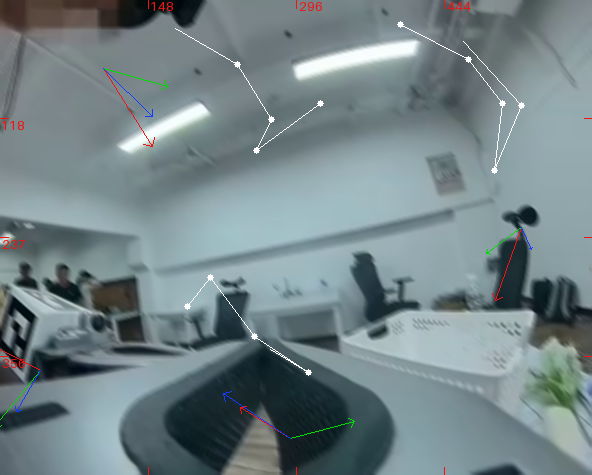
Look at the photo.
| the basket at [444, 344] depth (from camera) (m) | 0.51 |
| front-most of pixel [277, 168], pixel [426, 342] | pixel [426, 342] |
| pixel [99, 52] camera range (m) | 1.26 |
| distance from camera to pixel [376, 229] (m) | 3.05 |
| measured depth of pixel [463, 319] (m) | 0.47 |
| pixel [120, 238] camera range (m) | 3.62 |
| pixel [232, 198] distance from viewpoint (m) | 3.30 |
